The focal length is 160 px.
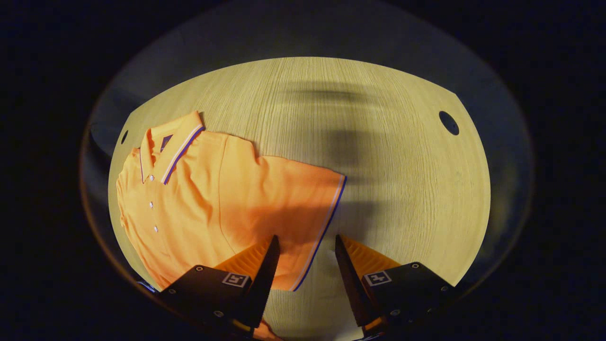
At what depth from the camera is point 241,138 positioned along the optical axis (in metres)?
0.163

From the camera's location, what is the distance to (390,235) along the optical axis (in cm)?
12.8

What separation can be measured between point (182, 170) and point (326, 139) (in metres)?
0.181

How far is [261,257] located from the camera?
9.7 centimetres

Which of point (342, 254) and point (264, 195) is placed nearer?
point (342, 254)

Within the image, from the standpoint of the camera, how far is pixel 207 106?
0.180m

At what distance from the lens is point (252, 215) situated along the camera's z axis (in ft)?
0.453

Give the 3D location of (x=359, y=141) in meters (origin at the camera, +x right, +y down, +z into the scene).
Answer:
(0.060, -0.041, 0.156)

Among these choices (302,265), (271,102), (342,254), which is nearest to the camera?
(342,254)

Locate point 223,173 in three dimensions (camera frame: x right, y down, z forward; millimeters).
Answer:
(-85, -1, 147)

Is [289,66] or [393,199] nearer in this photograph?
[393,199]

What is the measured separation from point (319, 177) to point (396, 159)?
0.090 metres

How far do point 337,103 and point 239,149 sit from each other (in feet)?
0.434

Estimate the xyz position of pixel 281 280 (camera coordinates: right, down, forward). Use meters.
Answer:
(-0.023, 0.124, 0.122)

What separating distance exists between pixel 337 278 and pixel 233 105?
272 mm

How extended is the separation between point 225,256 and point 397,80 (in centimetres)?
39.0

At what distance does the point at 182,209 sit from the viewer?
13.6 cm

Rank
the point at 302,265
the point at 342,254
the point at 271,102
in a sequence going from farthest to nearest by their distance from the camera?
the point at 271,102, the point at 302,265, the point at 342,254

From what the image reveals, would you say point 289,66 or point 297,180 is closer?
point 297,180

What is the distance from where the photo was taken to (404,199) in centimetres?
13.6

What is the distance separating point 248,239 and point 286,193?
0.215ft

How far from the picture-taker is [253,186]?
143mm

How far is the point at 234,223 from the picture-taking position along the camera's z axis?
135 mm
